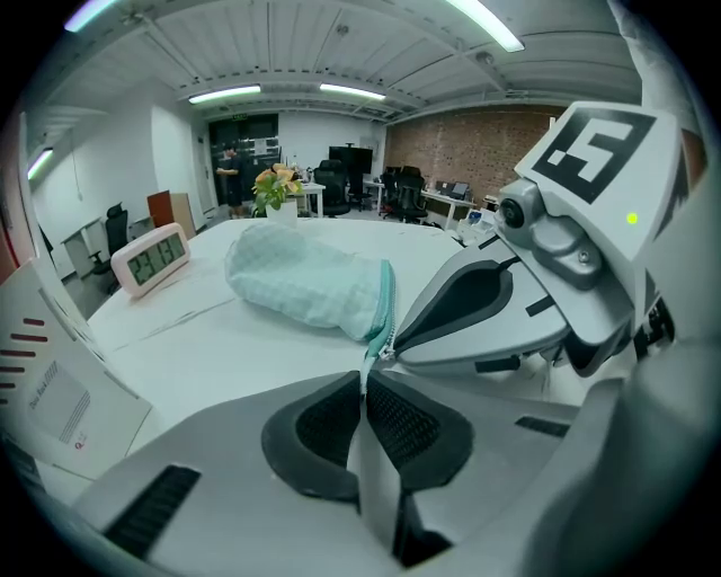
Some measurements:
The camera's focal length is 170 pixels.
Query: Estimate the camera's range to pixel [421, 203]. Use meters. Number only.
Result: 2.68
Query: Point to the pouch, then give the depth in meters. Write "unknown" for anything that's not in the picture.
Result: [305, 287], 0.14 m
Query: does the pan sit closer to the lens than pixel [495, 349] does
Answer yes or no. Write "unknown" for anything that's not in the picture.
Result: unknown
